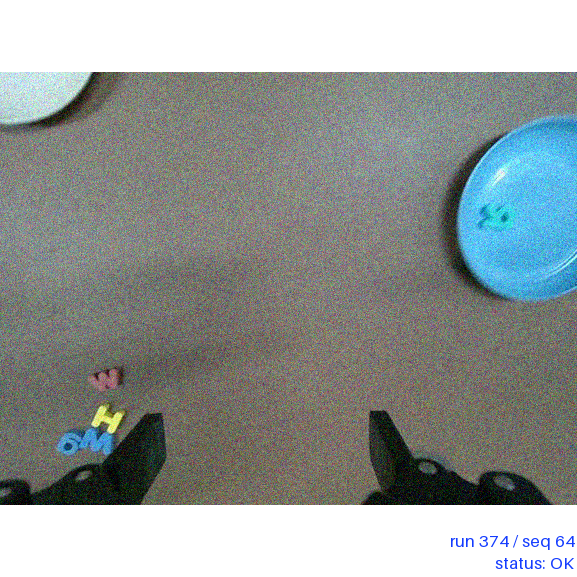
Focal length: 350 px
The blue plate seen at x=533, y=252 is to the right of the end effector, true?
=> Yes.
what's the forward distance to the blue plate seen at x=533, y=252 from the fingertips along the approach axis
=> 25.3 centimeters.
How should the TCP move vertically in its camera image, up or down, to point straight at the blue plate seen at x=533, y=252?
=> Go up.
